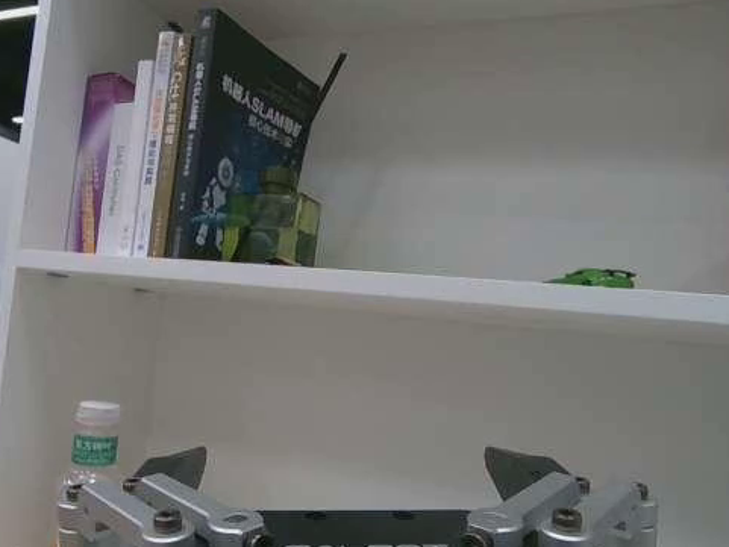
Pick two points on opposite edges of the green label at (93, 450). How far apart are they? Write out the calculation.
Real span ≈ 3.9 cm
Endpoints: (74, 449), (116, 452)
Span in pixels = sqrt((116 - 74)^2 + (452 - 449)^2) = 42 px
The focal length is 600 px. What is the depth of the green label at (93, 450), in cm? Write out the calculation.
Depth = focal length * real span / span in pixels = 600 * 3.9 / 42 = 55.7 cm
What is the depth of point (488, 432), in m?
0.640
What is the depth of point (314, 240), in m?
0.623
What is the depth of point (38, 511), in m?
0.644
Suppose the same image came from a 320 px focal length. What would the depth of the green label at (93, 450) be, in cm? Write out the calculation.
Depth = focal length * real span / span in pixels = 320 * 3.9 / 42 = 29.7 cm
